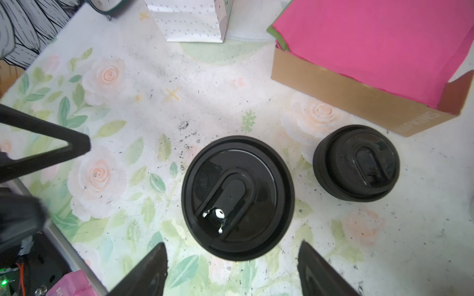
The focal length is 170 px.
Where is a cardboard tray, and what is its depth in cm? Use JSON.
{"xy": [399, 114], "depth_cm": 20.0}
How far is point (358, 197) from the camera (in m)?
0.20
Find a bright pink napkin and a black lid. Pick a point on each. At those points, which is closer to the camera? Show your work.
Bright pink napkin: pixel (399, 44), depth ≈ 20.9 cm
Black lid: pixel (237, 194), depth ≈ 11.5 cm
Depths: 11.5 < 20.9
Closer: black lid
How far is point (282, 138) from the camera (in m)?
0.25
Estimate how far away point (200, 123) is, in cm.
26.7
